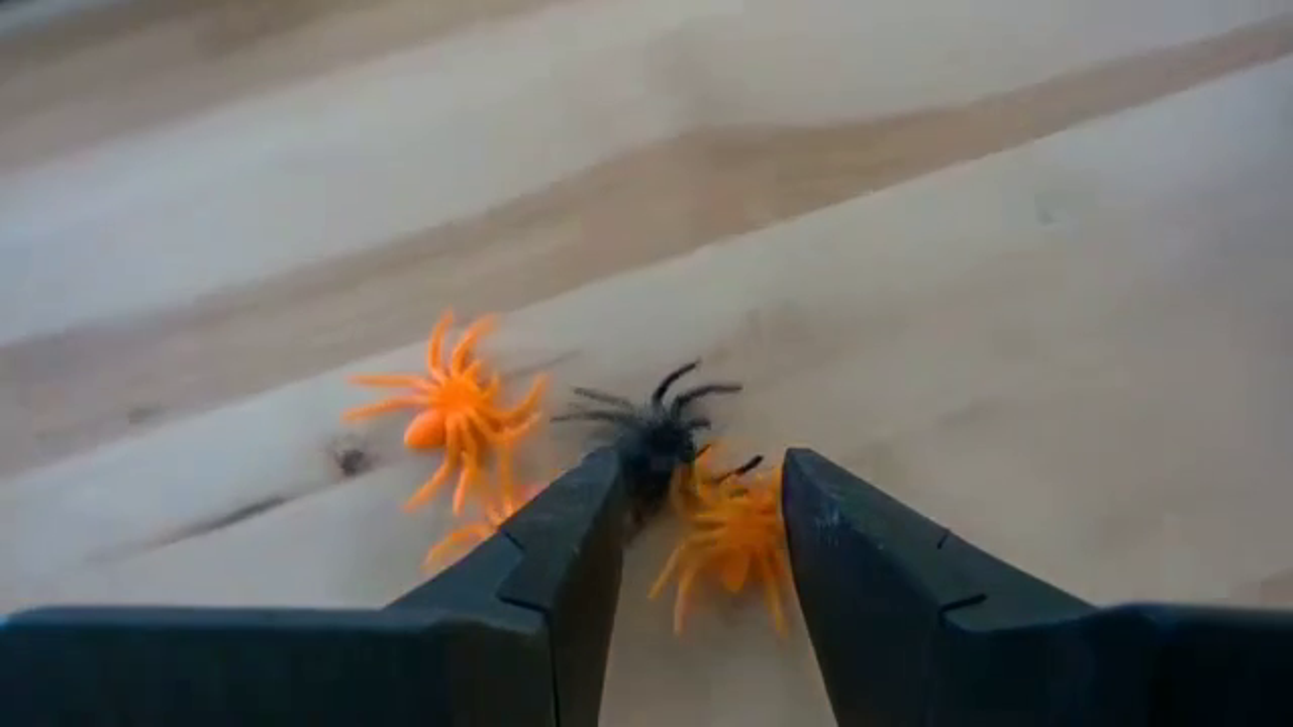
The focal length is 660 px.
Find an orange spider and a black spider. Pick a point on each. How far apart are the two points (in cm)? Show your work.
Orange spider: pixel (459, 425), depth ≈ 11.3 cm
Black spider: pixel (653, 427), depth ≈ 11.5 cm
Offset across the image ≈ 3.3 cm
Depth offset = 11.5 − 11.3 = 0.2 cm
Distance = √(offset across the image² + depth offset²) = √(3.3² + 0.2²) = 3.3 cm
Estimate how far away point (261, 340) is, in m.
0.119
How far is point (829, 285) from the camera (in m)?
0.120
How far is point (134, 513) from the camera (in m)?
0.115
